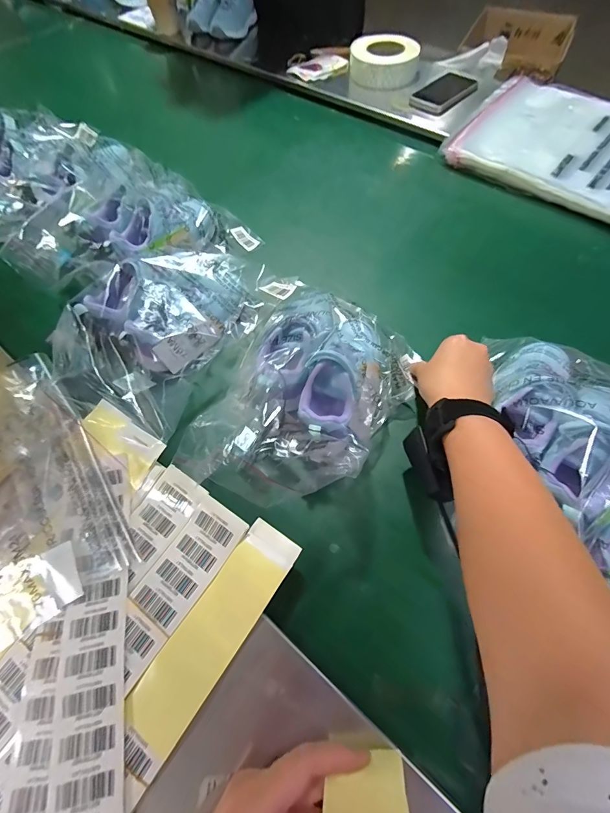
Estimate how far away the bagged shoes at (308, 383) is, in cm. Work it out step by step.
Edge pixels: (370, 315), (240, 496)
Actual span ≈ 24.3 cm
Span in the image = √((370 − 240)² + (496 − 315)²) = 223 px
Focal length ≈ 370 px
Distance = focal length × actual span ÷ span in the image = 370 × 24.3 ÷ 223 = 40.3 cm
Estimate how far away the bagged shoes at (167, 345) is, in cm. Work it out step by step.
Edge pixels: (206, 252), (86, 412)
Actual span ≈ 24.6 cm
Span in the image = √((206 − 86)² + (412 − 252)²) = 200 px
Distance = focal length × actual span ÷ span in the image = 370 × 24.6 ÷ 200 = 45.5 cm
